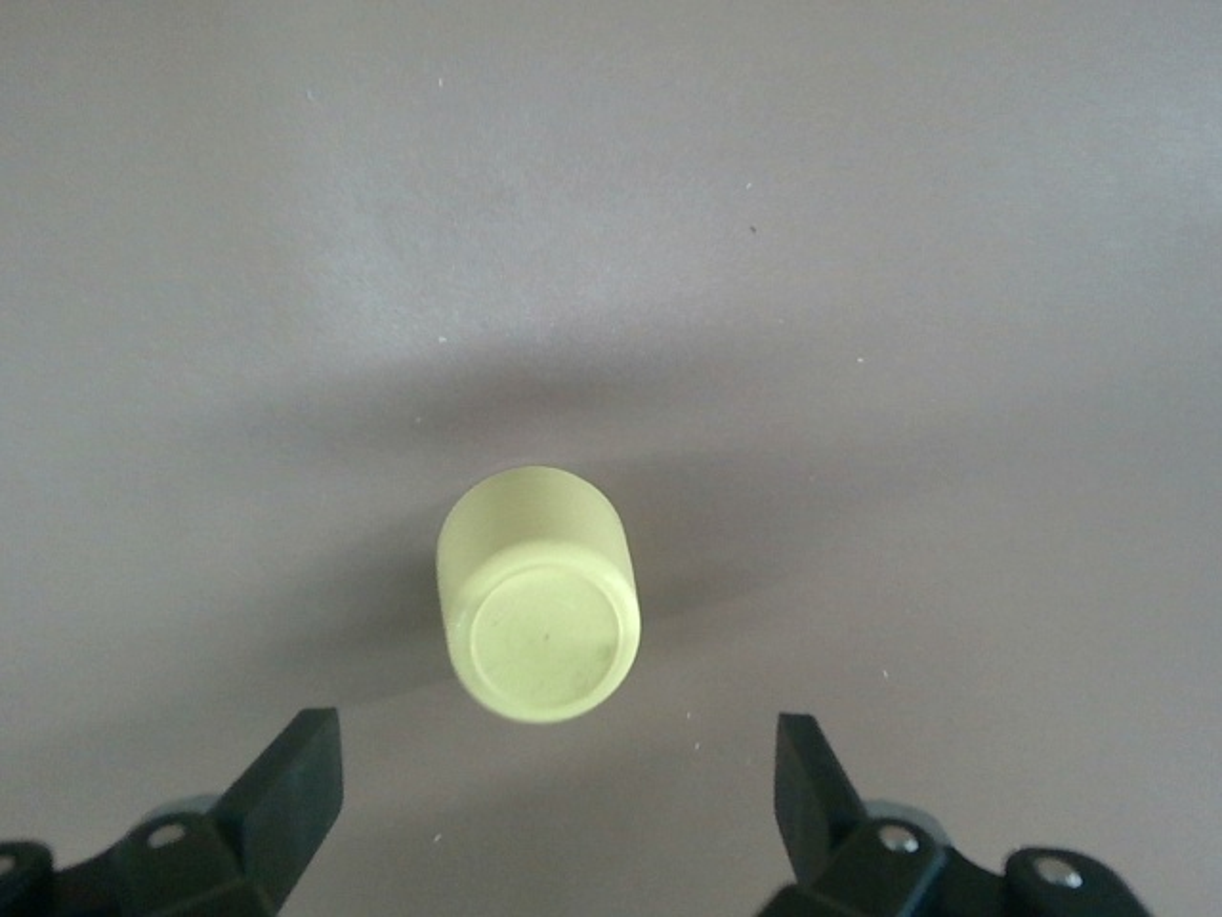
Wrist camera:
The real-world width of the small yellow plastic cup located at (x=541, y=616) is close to 5.6 cm.
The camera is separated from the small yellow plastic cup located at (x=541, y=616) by 21.0 cm.
